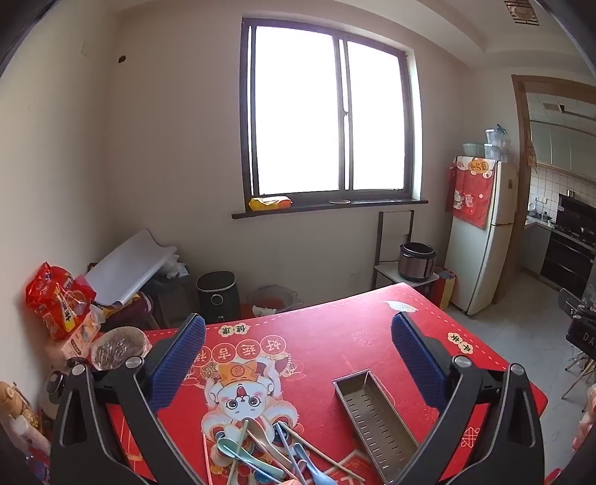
Which of the two, the red tablecloth at (320, 354) or the perforated metal tray at (376, 418), is further from the camera?
Looks like the red tablecloth.

In this picture, how far from the camera is point (325, 156)?
Looks like 1.491 m.

Looking at this photo, is point (394, 142) farther from the camera than point (352, 394)? Return a boolean.
True

distance from camera to point (256, 238)?
It's roughly 1.389 m from the lens.

What's the depth of point (127, 110) in this frame?
Its depth is about 0.877 m.

Work out whether point (234, 58) or point (367, 162) is the more distant one.
Probably point (367, 162).

